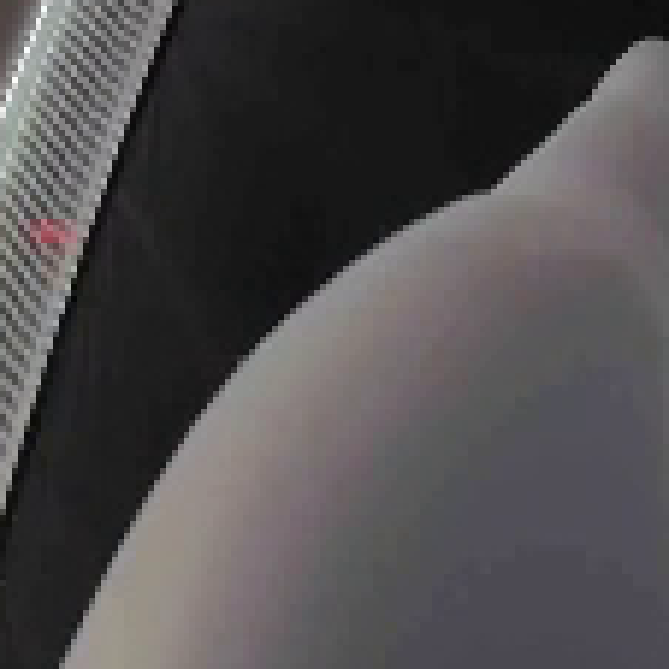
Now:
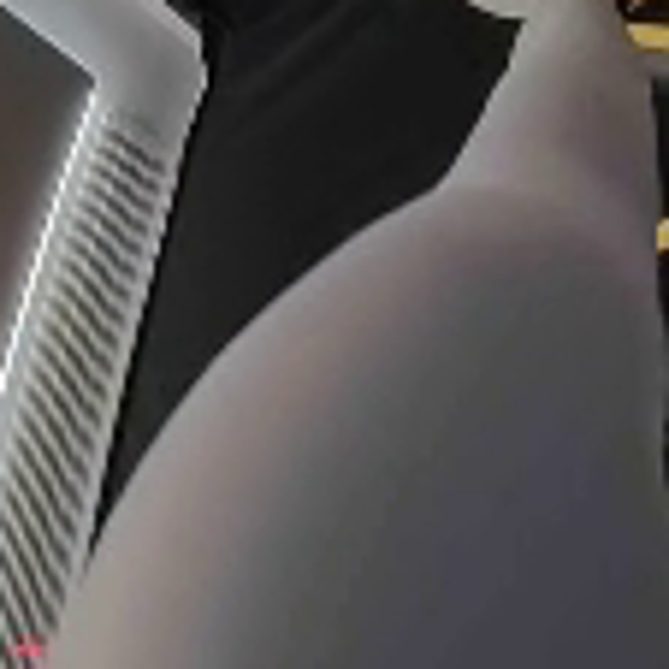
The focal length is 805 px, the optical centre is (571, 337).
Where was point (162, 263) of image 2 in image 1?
out of view
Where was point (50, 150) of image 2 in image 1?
out of view
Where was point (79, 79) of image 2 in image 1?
out of view
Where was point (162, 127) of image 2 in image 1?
out of view
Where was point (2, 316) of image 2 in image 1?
out of view
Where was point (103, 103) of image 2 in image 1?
out of view
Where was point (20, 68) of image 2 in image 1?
out of view
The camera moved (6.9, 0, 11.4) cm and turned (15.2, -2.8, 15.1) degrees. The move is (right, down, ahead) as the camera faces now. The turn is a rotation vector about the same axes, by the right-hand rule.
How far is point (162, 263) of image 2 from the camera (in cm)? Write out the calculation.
Match in image 1: out of view, so can't triangulate
Estimated depth ≈ 130.6 cm
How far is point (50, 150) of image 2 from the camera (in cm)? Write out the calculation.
Match in image 1: out of view, so can't triangulate
Estimated depth ≈ 120.2 cm
